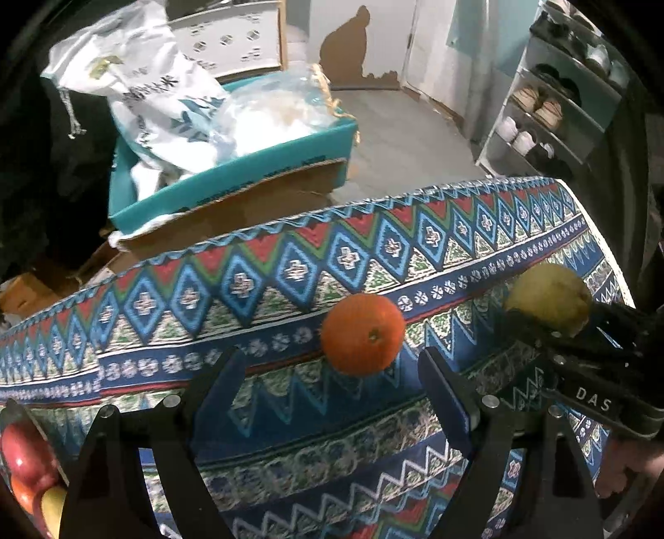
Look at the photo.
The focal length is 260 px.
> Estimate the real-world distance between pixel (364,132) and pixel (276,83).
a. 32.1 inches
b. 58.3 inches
a. 32.1 inches
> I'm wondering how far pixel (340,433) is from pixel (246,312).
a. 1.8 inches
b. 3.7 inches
b. 3.7 inches
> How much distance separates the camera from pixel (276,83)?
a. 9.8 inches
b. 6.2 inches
a. 9.8 inches
